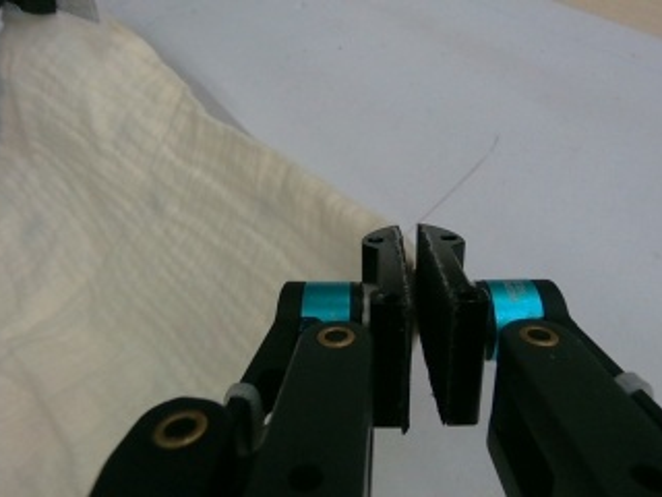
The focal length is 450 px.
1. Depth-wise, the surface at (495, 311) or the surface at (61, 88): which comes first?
the surface at (495, 311)
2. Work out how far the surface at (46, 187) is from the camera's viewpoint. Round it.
0.28 metres
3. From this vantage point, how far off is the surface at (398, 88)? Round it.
0.26 metres
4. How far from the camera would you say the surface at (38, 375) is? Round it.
0.21 metres
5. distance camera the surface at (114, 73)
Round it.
0.26 metres
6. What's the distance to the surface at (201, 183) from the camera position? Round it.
0.24 metres
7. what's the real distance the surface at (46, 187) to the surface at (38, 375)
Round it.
0.12 metres
